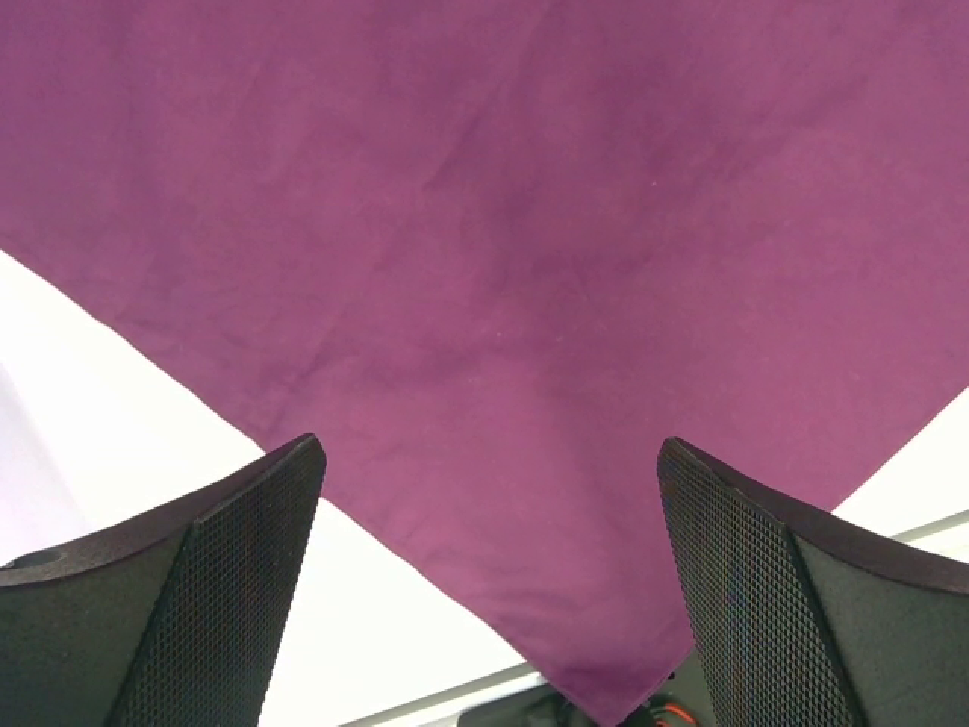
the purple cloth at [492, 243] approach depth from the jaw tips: 187 millimeters
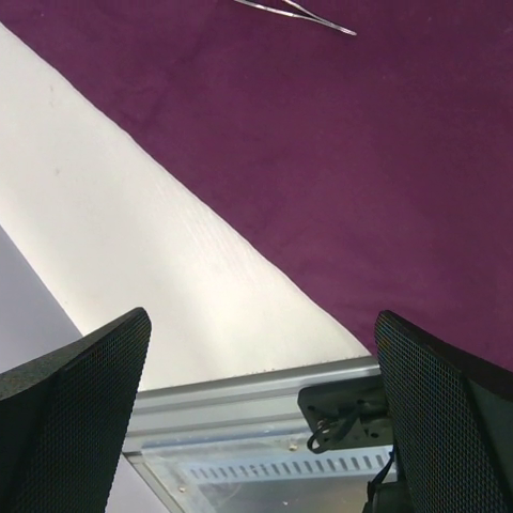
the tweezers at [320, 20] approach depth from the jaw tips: 134 millimeters
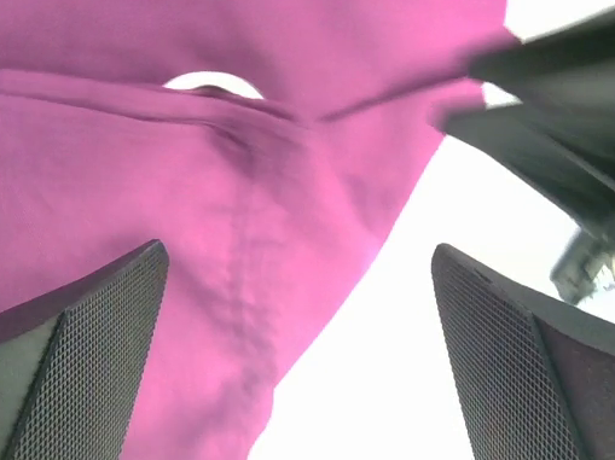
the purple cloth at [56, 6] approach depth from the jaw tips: 111 millimeters
